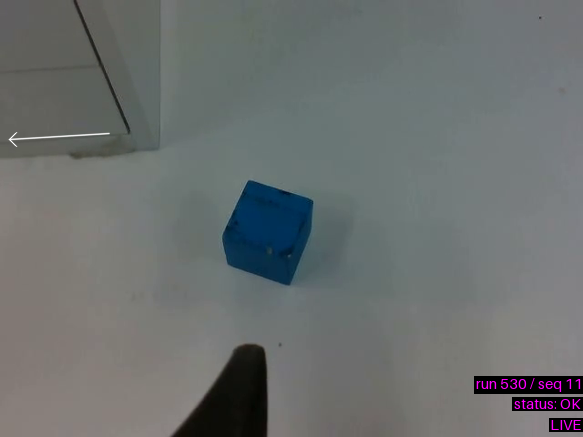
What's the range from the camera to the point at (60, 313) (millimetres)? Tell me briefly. Close to 401 millimeters.
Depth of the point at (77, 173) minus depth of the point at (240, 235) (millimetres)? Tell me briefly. 83 millimeters, approximately.
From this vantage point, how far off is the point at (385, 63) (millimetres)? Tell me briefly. 519 millimeters, roughly.
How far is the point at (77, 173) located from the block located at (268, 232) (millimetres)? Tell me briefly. Straight line: 186 millimeters.
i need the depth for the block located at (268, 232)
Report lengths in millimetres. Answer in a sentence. It's 376 millimeters away.
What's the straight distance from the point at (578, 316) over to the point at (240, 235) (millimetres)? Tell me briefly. Roughly 248 millimeters.
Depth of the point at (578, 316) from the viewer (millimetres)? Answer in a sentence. It's roughly 400 millimeters from the lens.
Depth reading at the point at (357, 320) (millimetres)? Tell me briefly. Roughly 399 millimeters from the viewpoint.
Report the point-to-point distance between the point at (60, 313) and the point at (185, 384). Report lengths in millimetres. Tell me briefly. About 107 millimeters.
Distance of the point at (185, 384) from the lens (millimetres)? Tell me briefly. Roughly 377 millimeters.
